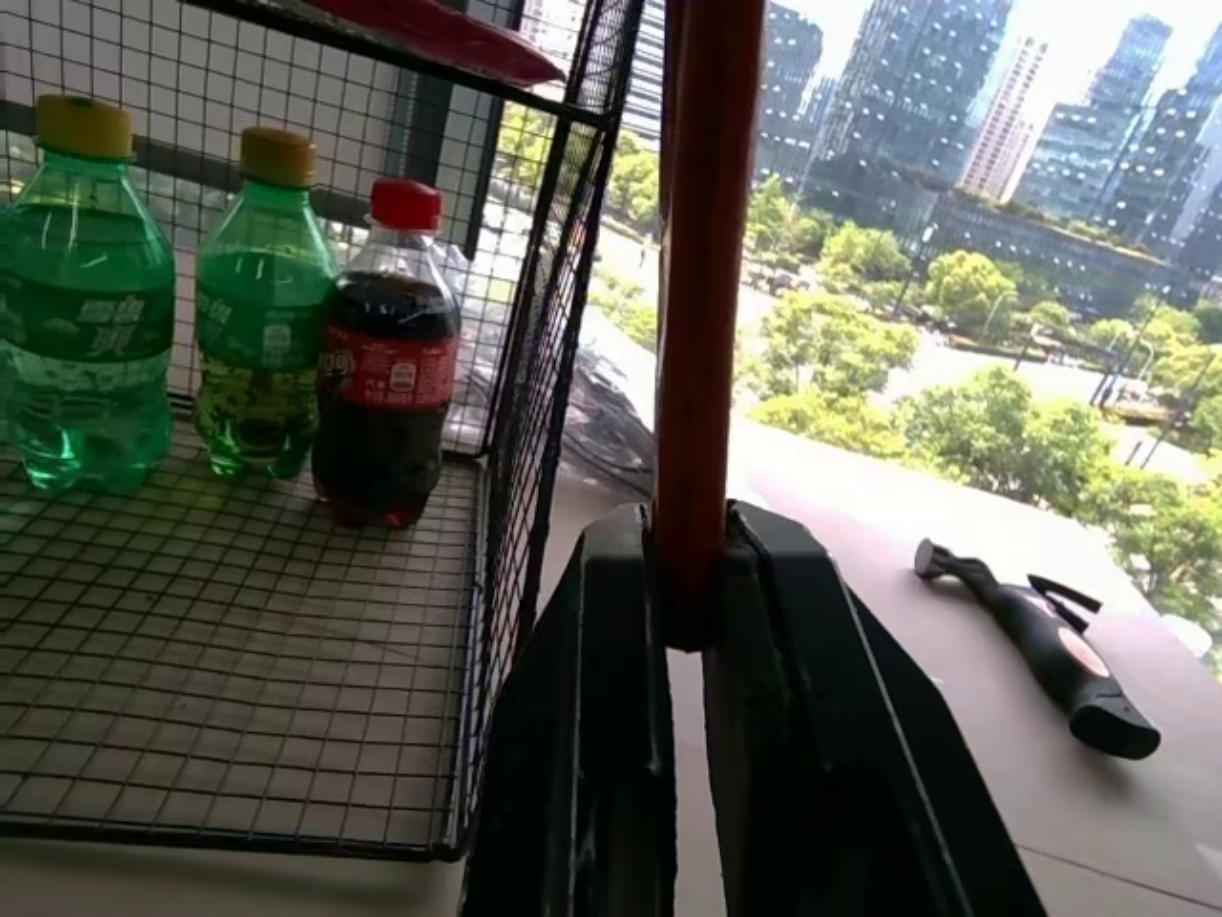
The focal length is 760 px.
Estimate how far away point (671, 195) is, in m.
0.07
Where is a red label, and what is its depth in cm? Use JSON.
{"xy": [379, 373], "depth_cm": 32.0}
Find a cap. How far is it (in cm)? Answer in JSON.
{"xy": [73, 125], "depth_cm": 26.0}
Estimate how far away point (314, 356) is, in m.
0.33
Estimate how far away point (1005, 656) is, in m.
0.43
